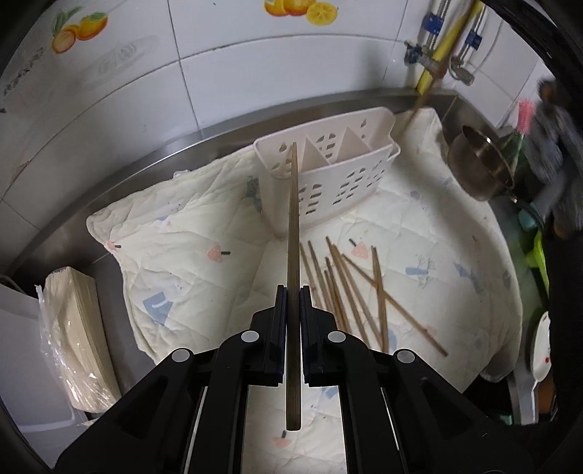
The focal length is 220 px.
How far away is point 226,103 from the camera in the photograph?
24.5 cm

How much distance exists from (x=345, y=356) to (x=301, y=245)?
0.251 meters

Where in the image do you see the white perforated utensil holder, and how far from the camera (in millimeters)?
(339, 182), 242 millimeters

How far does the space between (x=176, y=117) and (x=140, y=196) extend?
10.9 cm

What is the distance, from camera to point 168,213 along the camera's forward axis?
28.8 cm

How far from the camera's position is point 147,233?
283 millimetres

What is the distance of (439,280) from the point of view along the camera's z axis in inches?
12.02

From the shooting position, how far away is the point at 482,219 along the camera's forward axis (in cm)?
36.2

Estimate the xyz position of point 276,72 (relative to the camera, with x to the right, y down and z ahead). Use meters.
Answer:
(-0.023, -0.212, 0.234)

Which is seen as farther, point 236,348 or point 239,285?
point 239,285

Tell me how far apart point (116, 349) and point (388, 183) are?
0.548 meters

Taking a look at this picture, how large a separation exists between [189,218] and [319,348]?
0.961 ft

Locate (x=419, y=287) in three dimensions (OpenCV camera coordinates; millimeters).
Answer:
(194, 80, 300)

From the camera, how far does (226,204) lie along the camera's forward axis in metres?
0.329

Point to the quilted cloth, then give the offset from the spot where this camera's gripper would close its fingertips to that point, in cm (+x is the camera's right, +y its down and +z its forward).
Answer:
(190, 248), offset (-14.9, -1.6, 16.8)

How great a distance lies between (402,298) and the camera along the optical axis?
11.55 inches

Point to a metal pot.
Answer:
[481, 164]

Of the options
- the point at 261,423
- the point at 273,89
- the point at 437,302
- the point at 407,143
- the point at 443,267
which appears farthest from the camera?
the point at 407,143

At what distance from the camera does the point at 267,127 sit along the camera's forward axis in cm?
28.0

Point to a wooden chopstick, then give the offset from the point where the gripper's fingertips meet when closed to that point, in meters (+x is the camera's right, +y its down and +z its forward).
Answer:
[293, 219], offset (0.000, -0.046, 0.029)

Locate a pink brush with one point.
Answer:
[523,117]

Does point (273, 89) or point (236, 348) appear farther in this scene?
point (273, 89)
